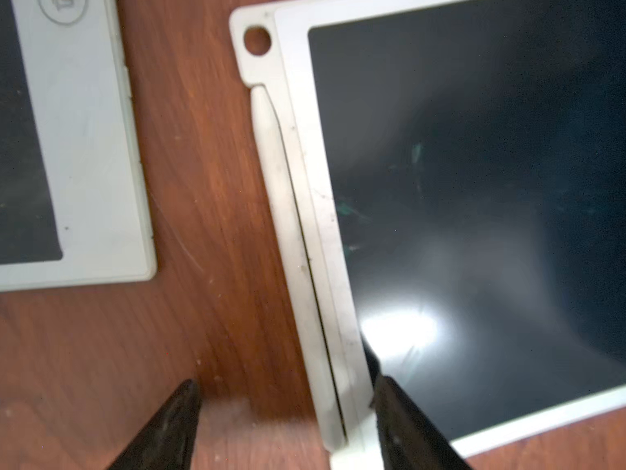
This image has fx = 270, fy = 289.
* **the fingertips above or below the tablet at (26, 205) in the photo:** Below
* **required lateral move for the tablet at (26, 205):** Left
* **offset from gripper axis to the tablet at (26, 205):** Left by 8.4 cm, up by 5.6 cm
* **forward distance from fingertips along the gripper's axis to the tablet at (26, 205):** 2.0 cm
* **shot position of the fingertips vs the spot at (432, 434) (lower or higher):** Higher
